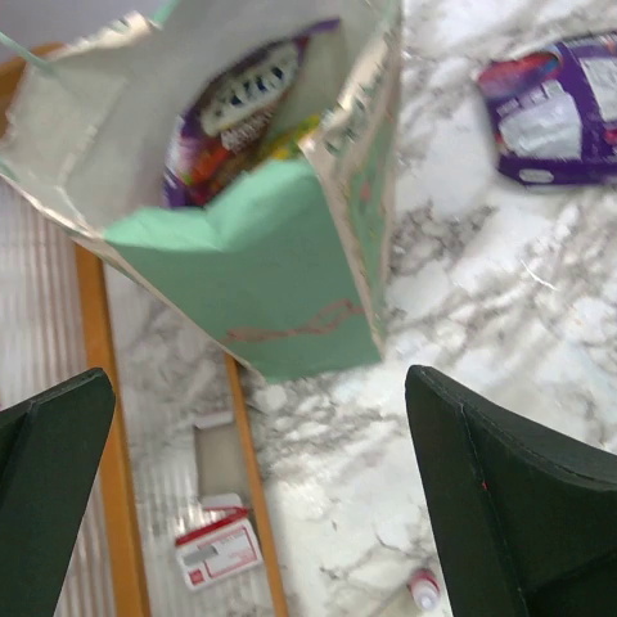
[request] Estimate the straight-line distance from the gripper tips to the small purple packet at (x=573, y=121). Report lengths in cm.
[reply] It's 38.2 cm.
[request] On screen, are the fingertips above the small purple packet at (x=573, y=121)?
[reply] No.
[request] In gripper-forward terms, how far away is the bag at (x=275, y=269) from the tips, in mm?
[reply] Roughly 103 mm.
